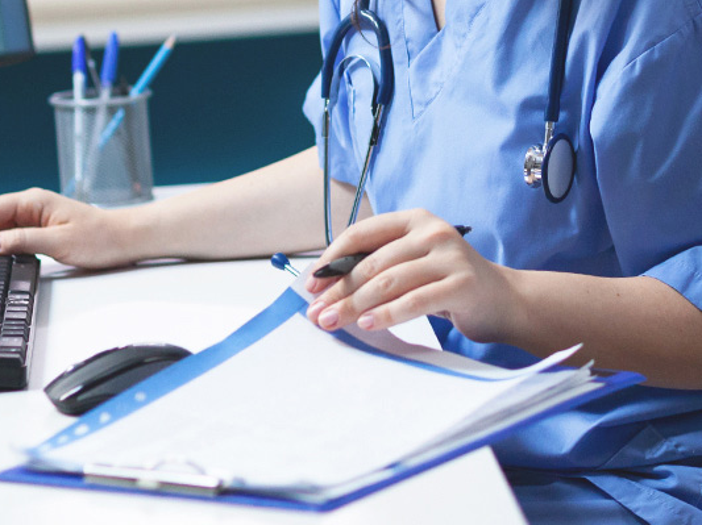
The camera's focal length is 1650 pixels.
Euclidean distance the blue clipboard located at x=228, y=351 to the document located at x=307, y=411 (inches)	4
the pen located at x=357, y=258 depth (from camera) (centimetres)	102
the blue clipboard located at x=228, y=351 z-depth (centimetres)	102
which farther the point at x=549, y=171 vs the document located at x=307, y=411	point at x=549, y=171
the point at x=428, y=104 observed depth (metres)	1.22
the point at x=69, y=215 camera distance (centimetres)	138
